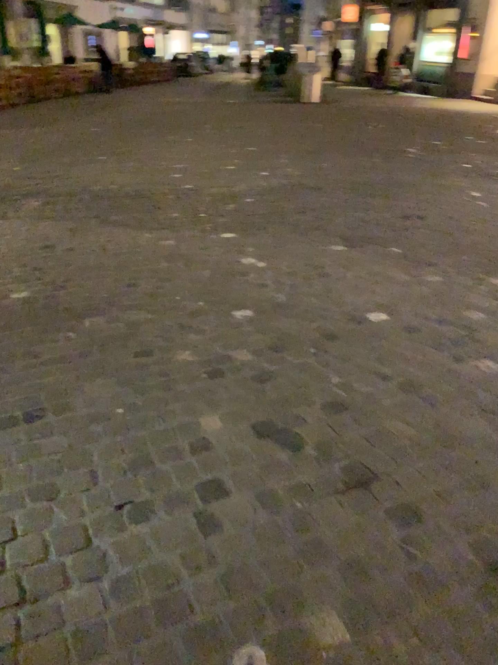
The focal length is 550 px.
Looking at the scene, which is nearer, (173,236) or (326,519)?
(326,519)

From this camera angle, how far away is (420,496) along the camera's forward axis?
1715 mm

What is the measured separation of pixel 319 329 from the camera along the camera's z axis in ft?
8.89

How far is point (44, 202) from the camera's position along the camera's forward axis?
4.85 meters

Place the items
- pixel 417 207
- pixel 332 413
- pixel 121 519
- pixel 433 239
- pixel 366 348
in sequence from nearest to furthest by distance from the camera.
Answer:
pixel 121 519, pixel 332 413, pixel 366 348, pixel 433 239, pixel 417 207

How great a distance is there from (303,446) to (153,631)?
805 mm

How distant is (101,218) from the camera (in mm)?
4445

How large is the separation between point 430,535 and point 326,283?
6.15ft

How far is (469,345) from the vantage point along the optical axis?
2590 mm

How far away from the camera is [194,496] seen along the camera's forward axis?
1.70m

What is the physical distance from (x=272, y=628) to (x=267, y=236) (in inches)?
120

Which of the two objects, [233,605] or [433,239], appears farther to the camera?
[433,239]

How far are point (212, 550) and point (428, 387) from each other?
119 cm

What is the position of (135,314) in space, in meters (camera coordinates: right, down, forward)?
(-0.59, -0.06, 2.87)

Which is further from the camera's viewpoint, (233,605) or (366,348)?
(366,348)

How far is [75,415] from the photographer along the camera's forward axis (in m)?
2.07

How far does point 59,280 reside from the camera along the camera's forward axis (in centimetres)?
330

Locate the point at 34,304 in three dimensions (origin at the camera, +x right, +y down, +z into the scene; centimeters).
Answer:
(-117, -12, 300)

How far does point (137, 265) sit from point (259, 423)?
1.82m

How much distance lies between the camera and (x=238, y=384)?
227 cm

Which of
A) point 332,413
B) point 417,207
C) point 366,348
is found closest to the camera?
point 332,413

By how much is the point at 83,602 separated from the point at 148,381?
3.36 ft

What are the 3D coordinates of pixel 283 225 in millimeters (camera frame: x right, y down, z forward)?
(268, -764, 4246)
